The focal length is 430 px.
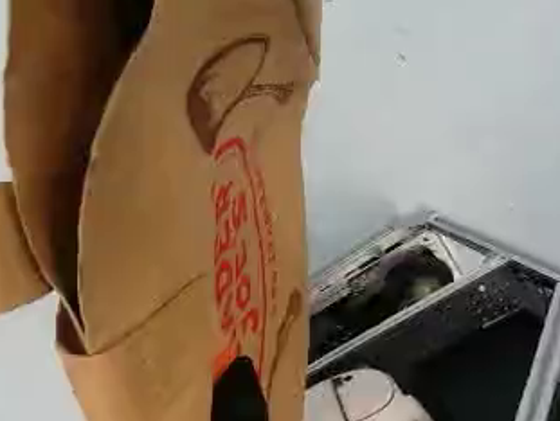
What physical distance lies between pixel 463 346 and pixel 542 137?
0.489 metres

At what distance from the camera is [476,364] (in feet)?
1.630

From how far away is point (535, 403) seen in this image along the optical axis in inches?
13.65

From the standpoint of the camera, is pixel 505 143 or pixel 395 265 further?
pixel 505 143

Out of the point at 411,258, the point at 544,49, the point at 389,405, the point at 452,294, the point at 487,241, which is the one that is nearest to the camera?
the point at 389,405

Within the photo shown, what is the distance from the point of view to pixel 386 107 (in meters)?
0.815

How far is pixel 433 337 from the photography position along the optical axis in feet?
1.745

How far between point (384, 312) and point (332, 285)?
98 mm

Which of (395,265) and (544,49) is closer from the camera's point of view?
(395,265)

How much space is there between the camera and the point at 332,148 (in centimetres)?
81.6

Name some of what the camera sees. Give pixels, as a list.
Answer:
- bag [207,180]

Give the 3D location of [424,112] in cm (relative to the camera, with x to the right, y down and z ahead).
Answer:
(23.7, -16.2, 82.3)

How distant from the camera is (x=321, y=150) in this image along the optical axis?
81.5 cm

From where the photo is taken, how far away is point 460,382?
0.489 meters

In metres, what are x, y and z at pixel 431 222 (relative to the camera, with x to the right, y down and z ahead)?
(0.231, 0.023, 0.734)

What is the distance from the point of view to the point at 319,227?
83.9cm

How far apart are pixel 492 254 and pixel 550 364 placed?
0.199 metres

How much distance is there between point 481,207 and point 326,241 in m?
0.277
